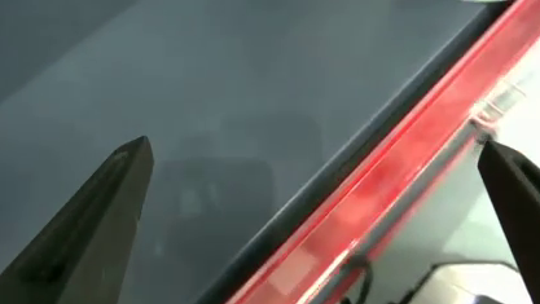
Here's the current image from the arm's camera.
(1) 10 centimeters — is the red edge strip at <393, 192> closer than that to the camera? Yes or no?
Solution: No
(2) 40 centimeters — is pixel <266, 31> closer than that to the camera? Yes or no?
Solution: Yes
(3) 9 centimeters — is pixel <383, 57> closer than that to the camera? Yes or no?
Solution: No
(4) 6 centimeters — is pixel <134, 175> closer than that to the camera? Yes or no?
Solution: No
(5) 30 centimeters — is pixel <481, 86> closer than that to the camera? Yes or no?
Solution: Yes
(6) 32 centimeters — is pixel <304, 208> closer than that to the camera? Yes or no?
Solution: Yes
